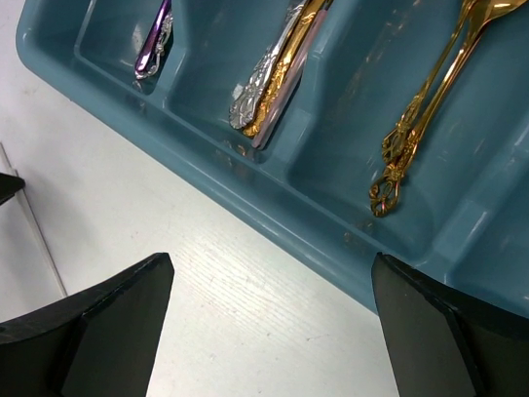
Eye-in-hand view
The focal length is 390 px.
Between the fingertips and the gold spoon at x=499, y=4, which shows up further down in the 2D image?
The fingertips
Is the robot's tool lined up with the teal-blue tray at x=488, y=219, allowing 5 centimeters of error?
Nope
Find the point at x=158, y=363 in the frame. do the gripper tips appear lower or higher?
Higher
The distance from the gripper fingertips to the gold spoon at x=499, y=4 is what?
About 22.0 centimeters
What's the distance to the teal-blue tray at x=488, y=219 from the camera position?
About 21.2 centimeters
